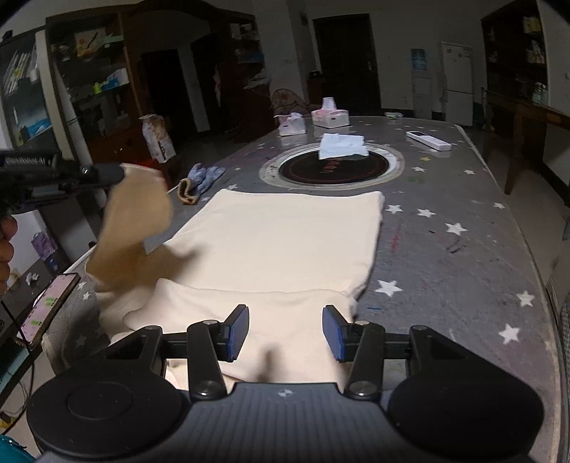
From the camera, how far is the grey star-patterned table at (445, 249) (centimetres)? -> ~26.7 centimetres
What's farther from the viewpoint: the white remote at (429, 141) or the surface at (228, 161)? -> the surface at (228, 161)
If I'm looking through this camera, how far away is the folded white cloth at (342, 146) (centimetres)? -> ~62.0 centimetres
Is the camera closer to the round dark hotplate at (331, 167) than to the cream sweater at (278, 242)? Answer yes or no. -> no
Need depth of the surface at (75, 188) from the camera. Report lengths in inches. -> ~6.3 inches
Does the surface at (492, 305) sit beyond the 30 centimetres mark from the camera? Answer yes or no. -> no
